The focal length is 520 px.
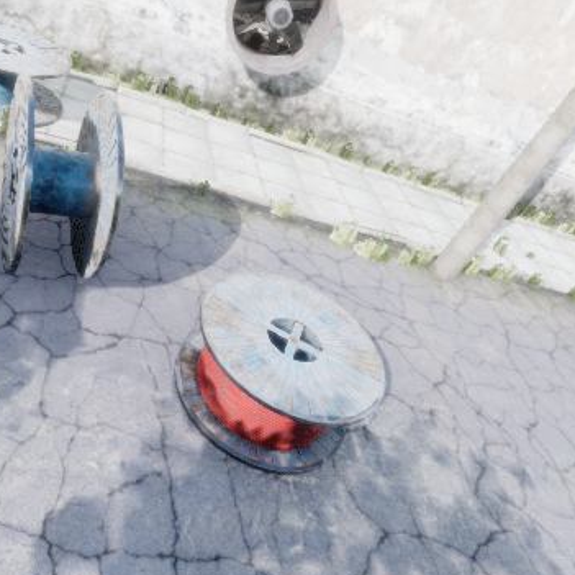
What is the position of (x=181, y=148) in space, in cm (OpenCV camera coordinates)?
(-209, -268, 987)

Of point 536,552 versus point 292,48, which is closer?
point 536,552

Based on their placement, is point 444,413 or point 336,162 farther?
point 336,162

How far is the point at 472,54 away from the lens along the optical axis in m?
12.4

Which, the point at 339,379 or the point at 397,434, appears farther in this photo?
the point at 397,434

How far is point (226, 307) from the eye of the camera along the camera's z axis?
5440 mm

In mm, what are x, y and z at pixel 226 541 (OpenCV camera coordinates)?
(-546, 2181, 4494)

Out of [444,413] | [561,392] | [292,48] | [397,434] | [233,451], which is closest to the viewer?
[233,451]

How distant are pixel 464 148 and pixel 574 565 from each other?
10.3 meters

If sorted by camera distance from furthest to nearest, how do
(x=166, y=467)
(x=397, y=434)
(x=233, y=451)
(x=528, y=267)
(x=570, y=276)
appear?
(x=570, y=276) → (x=528, y=267) → (x=397, y=434) → (x=233, y=451) → (x=166, y=467)

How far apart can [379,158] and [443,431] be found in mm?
8464

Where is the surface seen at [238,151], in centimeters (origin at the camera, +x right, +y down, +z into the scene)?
(-109, -285, 1089)

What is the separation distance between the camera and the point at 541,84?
43.5 feet

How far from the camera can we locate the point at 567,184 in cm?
1539

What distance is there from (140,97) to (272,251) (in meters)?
5.05

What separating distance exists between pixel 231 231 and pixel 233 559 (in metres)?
5.10

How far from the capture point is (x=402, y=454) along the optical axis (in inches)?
248

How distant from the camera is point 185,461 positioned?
488 cm

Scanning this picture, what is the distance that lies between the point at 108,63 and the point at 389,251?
280 inches

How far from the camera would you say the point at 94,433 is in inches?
183

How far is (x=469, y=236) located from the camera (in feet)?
32.5

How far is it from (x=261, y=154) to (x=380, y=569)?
8.42 meters

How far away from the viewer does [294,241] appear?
354 inches
